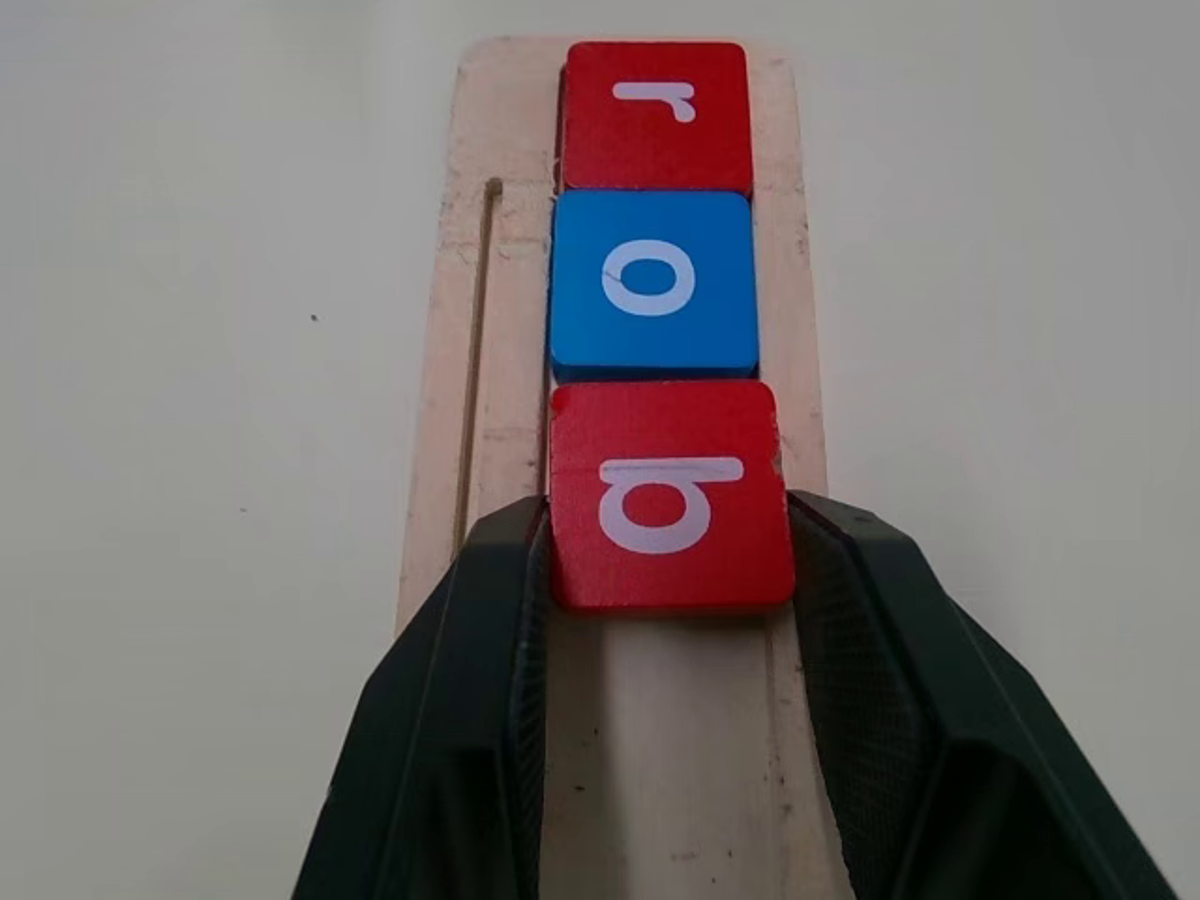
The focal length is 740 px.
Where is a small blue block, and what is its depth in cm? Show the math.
Position in the image: (651, 280)
Opposite edges: (552, 286), (754, 286)
Size in the image = 754 - 552 = 202 px
Actual size ≈ 3.0 cm
Distance = focal length * actual size / size in the image = 740 * 3.0 / 202 = 11.0 cm
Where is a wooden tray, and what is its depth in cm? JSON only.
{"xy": [685, 792], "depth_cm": 9.3}
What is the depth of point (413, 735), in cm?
6.1
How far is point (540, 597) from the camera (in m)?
0.083
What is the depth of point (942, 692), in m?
0.062
